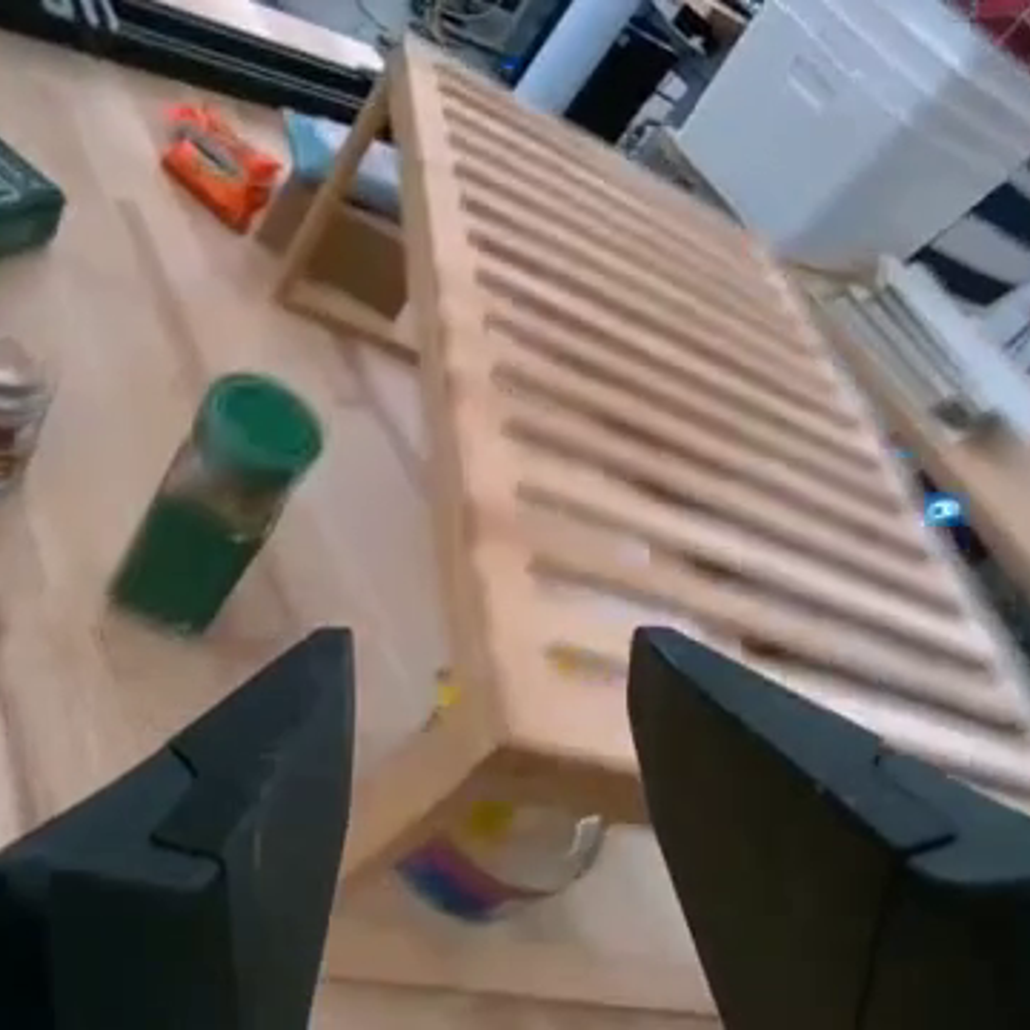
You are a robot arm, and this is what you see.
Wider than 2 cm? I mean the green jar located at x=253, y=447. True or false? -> True
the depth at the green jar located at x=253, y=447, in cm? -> 31 cm
